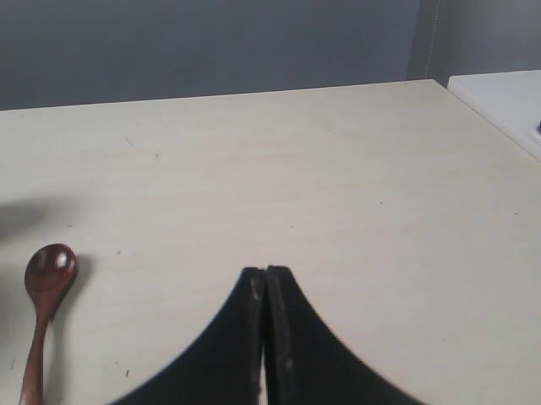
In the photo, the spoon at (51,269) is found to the left of the gripper.
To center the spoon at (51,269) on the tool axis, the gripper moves 17.6 centimeters left and 11.4 centimeters down.
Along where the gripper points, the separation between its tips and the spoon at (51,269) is 20.0 centimeters.
